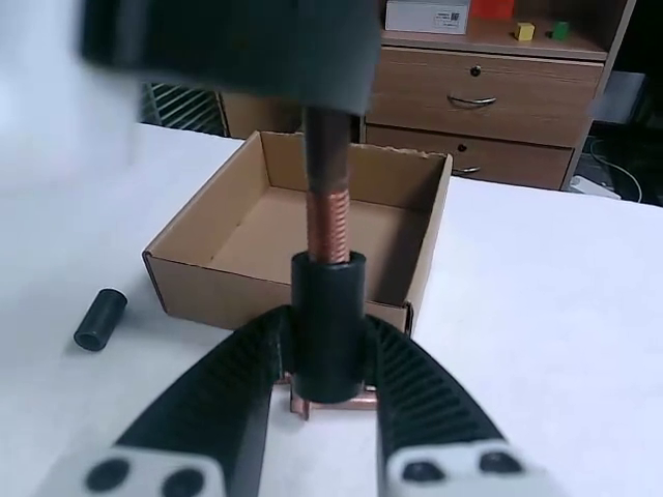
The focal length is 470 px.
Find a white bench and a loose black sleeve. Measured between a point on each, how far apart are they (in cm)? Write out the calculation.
White bench: at (539, 312), depth ≈ 30.0 cm
Loose black sleeve: at (99, 320), depth ≈ 27.4 cm
Difference in the image plane ≈ 26.8 cm
Depth difference = 30.0 - 27.4 = 2.6 cm
Distance = √(difference in the image plane² + depth difference²) = √(26.8² + 2.6²) = 26.9 cm
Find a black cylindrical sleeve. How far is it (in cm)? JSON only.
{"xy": [328, 322], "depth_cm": 11.5}
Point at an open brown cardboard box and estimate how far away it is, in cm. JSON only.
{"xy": [208, 281], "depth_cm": 26.1}
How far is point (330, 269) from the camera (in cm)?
11.0
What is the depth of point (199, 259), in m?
0.325
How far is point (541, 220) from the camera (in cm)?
37.7
